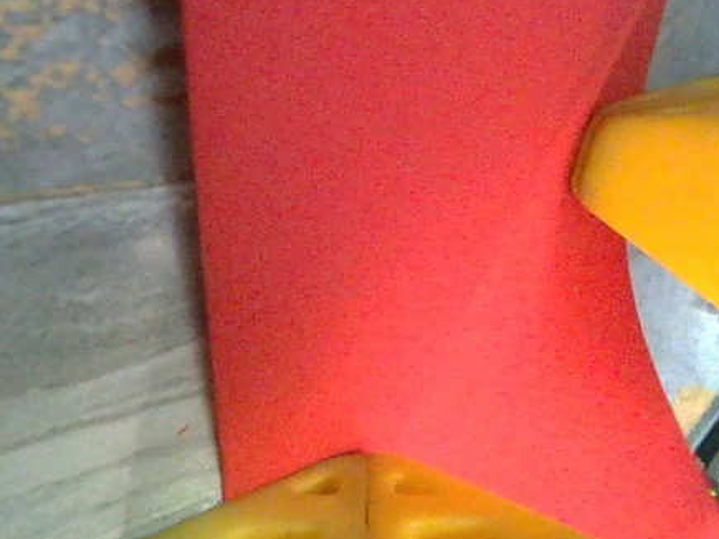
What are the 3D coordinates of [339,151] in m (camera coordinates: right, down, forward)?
(-0.002, -0.012, 0.066)

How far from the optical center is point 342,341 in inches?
3.10

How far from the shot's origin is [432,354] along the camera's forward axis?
0.096m

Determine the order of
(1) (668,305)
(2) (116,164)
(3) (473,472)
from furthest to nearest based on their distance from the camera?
(1) (668,305) → (3) (473,472) → (2) (116,164)

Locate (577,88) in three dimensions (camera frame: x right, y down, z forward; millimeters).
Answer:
(33, -28, 99)

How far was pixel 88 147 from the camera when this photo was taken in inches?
1.85

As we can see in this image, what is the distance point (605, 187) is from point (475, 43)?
0.135 feet

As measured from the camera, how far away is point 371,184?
72 mm

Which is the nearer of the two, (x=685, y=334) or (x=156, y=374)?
(x=156, y=374)

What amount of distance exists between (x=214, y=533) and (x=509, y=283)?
6.0cm

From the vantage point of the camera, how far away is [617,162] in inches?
4.03

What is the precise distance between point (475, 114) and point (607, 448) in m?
0.109

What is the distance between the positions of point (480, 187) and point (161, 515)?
5.6cm

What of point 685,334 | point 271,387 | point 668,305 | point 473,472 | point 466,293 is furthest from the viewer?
point 685,334

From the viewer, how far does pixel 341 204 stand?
0.227 ft

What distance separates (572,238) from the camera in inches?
4.59

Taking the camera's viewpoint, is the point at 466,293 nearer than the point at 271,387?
No

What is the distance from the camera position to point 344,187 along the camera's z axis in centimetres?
6.9

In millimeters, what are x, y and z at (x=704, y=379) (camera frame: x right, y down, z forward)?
(161, 51, 305)

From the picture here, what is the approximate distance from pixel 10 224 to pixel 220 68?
0.020 metres

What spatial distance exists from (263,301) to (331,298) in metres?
0.010

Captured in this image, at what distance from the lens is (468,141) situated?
83 millimetres
